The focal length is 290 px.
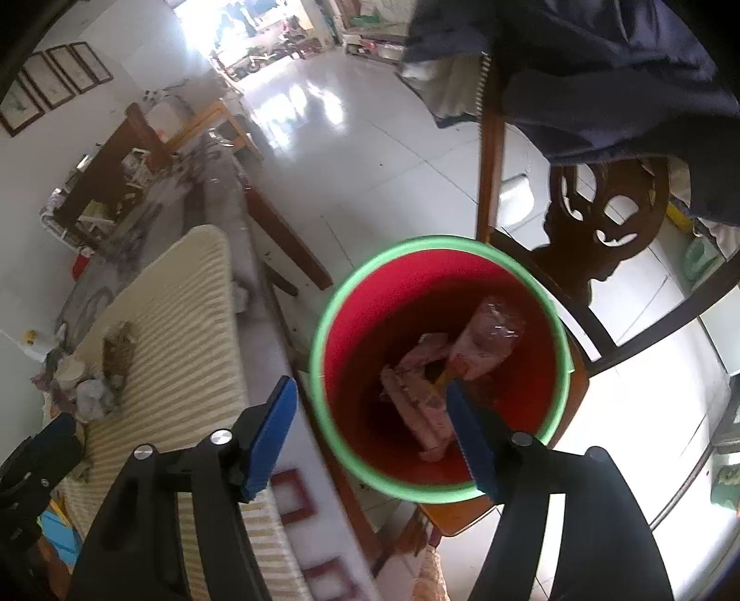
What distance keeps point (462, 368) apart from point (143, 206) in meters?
0.68

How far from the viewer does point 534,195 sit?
40.70 inches

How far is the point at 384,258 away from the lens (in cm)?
28.4

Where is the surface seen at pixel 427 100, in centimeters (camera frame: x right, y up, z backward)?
(10.3, 38.2, -40.1)

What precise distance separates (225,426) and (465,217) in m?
1.13

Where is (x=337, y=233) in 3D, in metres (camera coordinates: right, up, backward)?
(-0.145, 0.349, -1.222)

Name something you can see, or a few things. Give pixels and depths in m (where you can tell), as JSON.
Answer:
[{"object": "clear plastic bottle", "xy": [490, 338]}, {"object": "carved wooden chair", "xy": [601, 208], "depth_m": 0.242}]

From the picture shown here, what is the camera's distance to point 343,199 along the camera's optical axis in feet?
4.28

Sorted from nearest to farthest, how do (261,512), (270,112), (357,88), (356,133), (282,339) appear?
1. (261,512)
2. (282,339)
3. (356,133)
4. (357,88)
5. (270,112)

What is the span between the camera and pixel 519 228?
39.22 inches

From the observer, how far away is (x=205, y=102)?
1966 mm

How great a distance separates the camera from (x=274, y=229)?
2.538 feet

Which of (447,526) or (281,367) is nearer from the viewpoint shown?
(281,367)

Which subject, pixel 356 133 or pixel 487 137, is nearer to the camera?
pixel 487 137

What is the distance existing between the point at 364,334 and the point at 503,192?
337mm

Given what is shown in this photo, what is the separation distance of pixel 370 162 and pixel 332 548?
156.6cm

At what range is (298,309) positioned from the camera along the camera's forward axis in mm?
1108

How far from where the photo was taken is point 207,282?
243 mm
